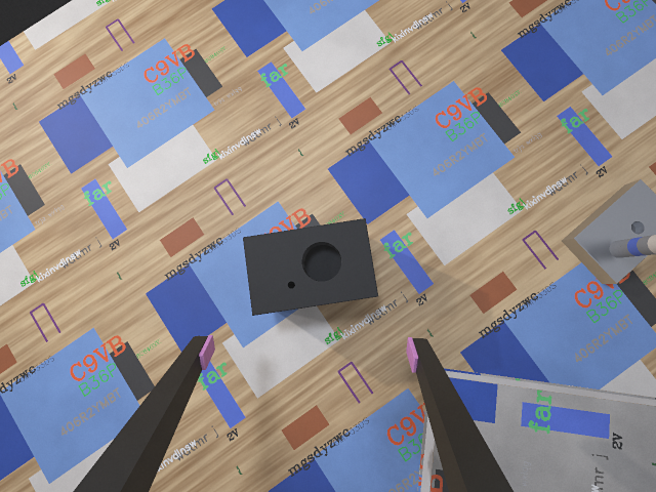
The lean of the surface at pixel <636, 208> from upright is 90 deg.
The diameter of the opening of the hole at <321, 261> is 0.024 m.
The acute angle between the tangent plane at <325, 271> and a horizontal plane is 0 deg.
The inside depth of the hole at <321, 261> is 0.016 m.
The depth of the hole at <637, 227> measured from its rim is 0.008 m.
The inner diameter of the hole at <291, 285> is 0.004 m.
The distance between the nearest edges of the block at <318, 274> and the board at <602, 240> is 0.153 m.
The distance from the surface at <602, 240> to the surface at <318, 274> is 0.210 m.
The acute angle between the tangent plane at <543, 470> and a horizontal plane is 0 deg.
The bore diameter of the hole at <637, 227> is 0.009 m.
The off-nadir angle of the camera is 7 deg.
